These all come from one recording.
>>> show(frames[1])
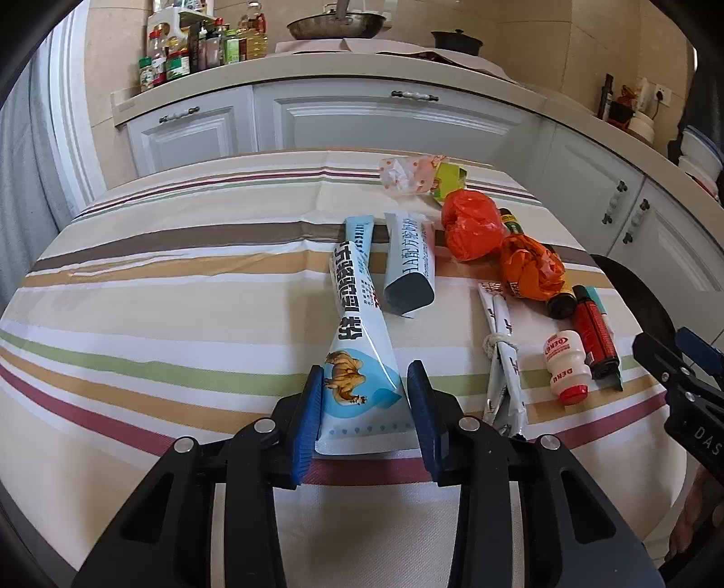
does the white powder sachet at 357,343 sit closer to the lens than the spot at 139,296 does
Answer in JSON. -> {"estimate": true}
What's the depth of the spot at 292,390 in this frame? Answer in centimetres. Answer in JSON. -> {"estimate_cm": 12.4}
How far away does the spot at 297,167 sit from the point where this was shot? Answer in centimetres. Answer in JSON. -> {"estimate_cm": 32.0}
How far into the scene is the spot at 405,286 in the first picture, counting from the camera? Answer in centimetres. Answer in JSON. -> {"estimate_cm": 14.5}
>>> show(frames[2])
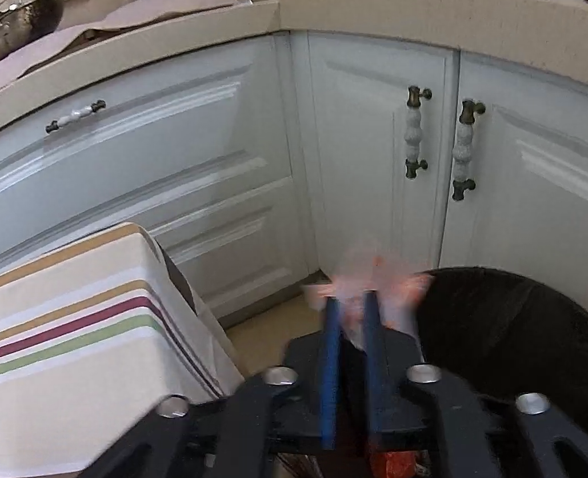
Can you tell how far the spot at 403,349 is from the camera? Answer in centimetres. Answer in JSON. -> {"estimate_cm": 9.1}
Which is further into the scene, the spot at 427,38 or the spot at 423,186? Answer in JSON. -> {"estimate": "spot at 423,186"}
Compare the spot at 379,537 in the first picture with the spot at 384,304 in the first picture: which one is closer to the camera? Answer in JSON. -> {"estimate": "spot at 379,537 in the first picture"}
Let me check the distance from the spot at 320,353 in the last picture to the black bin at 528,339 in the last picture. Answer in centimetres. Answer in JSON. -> {"estimate_cm": 30.0}
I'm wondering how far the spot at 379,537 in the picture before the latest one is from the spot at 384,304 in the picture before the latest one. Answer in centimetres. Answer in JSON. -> {"estimate_cm": 12.5}
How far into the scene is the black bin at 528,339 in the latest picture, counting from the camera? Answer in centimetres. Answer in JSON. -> {"estimate_cm": 28.1}
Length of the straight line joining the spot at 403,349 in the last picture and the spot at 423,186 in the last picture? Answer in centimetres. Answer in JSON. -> {"estimate_cm": 38.7}
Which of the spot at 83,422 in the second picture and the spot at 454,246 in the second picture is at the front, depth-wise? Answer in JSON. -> {"estimate": "spot at 83,422 in the second picture"}
